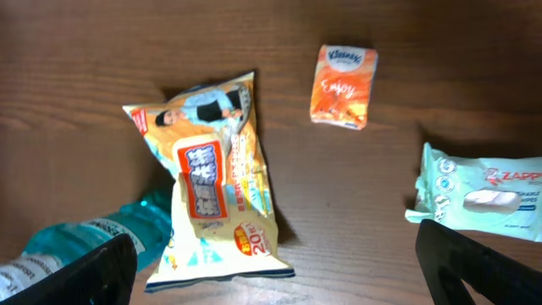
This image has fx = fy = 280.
- Would a move to the left bring the gripper in line with the bottle?
- Yes
- Distance, please: fingertips to the tissues. Answer in millimeters.
- Approx. 206 mm
- Give me the side offset to the bag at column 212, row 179, measured from the fingertips. Answer in millimeters.
- 55 mm left
- Depth of the bottle from the viewer in millimeters?
- Approx. 198 mm
